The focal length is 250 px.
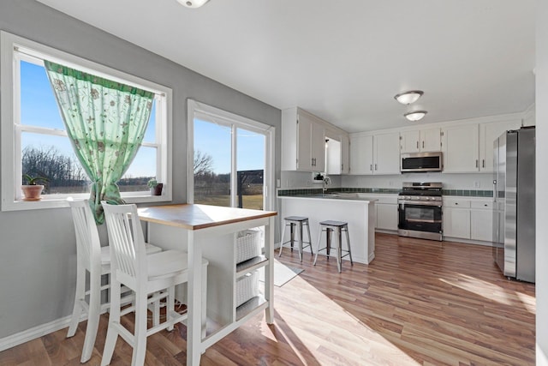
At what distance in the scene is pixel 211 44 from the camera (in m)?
2.29

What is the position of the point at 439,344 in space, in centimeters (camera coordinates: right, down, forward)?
(118, 114, 179)

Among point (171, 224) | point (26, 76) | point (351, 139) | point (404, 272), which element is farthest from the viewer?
point (351, 139)

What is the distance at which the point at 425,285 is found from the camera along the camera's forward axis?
2.80 metres

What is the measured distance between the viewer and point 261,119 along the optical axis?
392 cm

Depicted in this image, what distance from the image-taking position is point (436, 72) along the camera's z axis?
2.81 m

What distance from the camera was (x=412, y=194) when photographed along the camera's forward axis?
17.3 feet

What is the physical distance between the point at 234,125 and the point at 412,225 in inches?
161

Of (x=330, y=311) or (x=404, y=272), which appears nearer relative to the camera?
(x=330, y=311)

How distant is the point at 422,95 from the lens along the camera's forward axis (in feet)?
11.6

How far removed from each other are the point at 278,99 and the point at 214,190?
1.68 metres

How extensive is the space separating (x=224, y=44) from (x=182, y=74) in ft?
2.36

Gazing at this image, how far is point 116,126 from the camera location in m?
2.21

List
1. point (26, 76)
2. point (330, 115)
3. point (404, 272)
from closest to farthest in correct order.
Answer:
1. point (26, 76)
2. point (404, 272)
3. point (330, 115)

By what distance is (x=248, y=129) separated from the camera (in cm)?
374

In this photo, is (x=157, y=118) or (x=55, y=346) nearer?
(x=55, y=346)

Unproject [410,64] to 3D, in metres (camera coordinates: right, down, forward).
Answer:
(1.43, -1.24, 2.63)

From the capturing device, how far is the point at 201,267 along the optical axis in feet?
4.97

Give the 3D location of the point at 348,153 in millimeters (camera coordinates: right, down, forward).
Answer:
(1782, -721, 6055)

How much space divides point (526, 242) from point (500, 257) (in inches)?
20.1

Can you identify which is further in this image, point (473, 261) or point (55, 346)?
point (473, 261)

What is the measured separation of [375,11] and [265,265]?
205 cm

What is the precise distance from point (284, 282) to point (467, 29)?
2.88 m
